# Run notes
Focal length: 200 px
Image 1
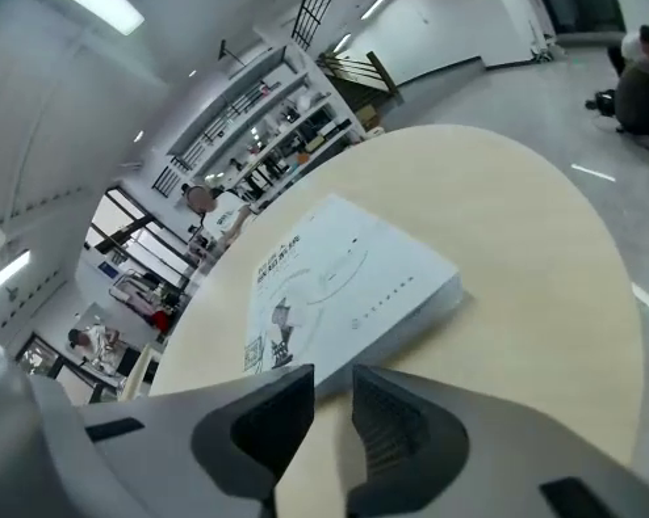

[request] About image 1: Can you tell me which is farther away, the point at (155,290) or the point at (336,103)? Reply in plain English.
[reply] The point at (155,290) is further away.
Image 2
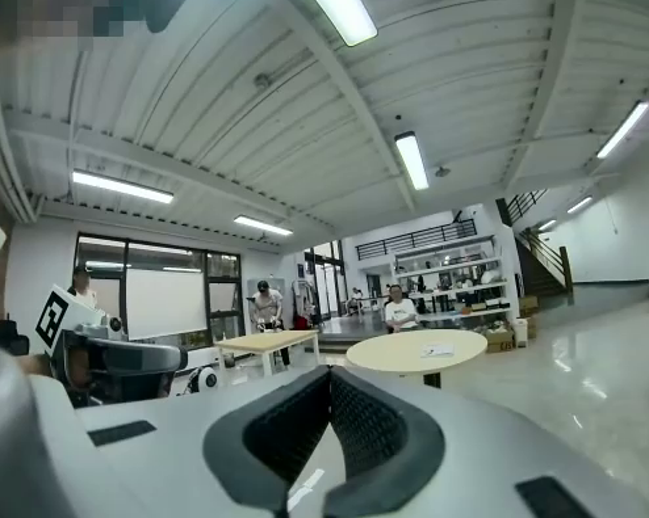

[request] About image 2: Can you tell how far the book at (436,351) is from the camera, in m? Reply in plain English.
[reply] About 0.98 m from the camera.
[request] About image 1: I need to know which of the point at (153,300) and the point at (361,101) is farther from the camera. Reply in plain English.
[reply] That's the point at (361,101).
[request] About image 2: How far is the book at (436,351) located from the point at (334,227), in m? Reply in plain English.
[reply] Just about 3.98 m.
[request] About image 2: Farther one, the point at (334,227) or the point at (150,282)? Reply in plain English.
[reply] It's the point at (334,227).
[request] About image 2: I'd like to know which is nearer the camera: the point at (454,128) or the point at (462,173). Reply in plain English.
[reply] The point at (454,128), by the look of it.
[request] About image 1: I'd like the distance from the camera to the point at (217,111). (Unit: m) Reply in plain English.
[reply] 1.99 m from the camera.
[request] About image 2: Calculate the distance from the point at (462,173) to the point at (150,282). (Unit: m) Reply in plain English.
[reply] roughly 5.94 m
